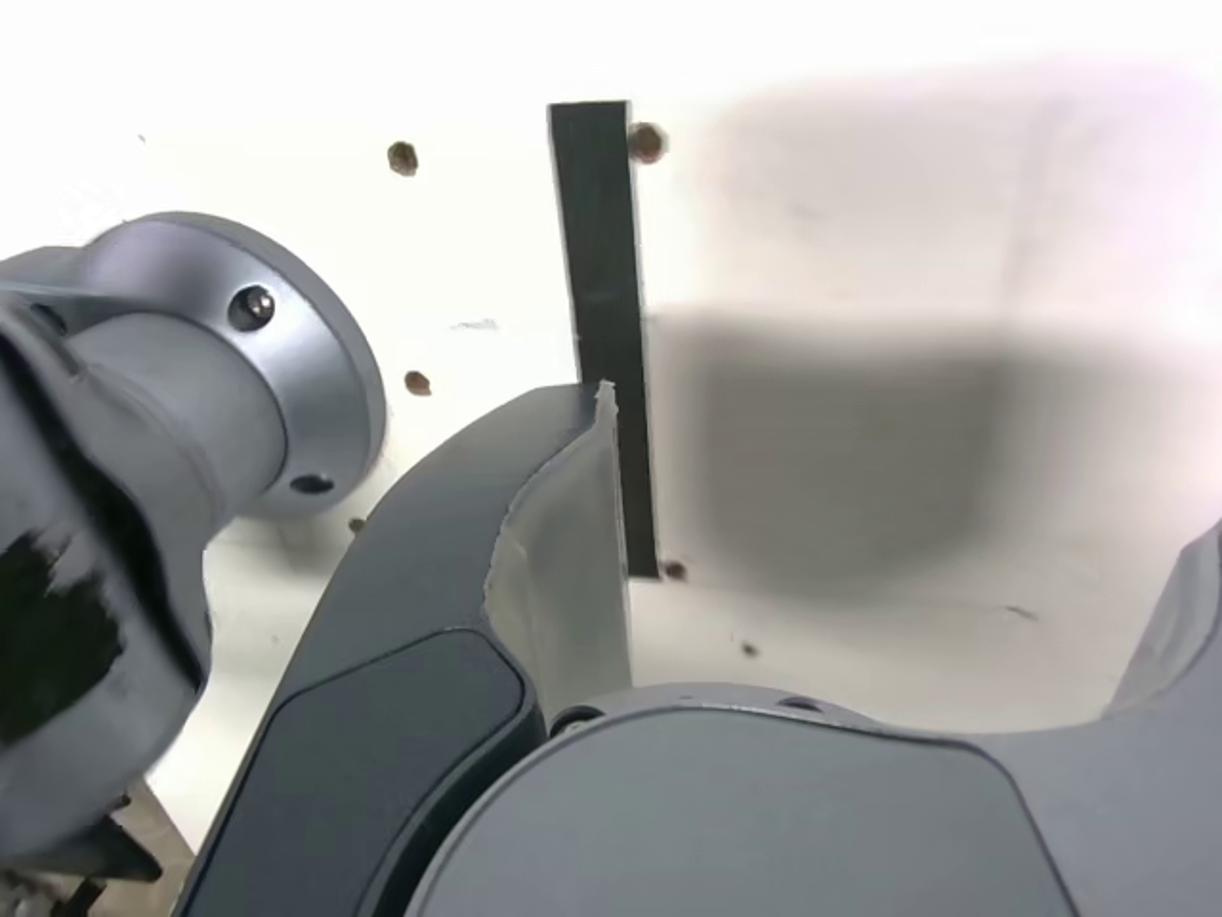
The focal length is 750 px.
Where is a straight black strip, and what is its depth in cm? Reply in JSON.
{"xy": [587, 128], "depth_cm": 18.1}
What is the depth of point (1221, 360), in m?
0.179
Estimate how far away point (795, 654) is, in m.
0.262
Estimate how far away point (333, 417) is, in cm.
22.8
